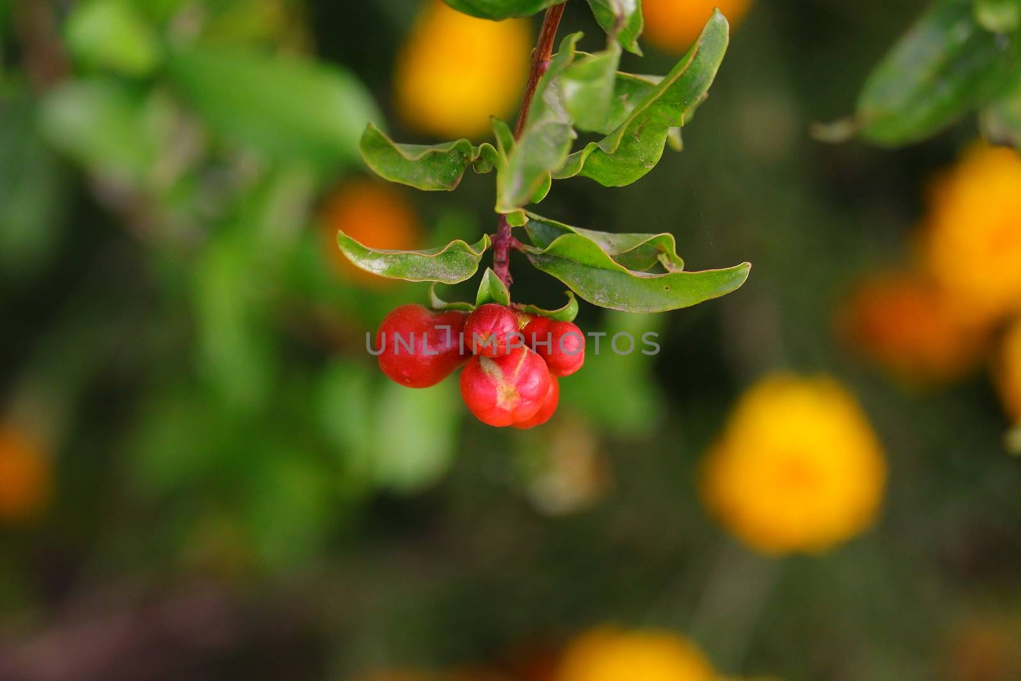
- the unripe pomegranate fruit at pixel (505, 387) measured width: 1.4 cm
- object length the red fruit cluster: 3.2 cm
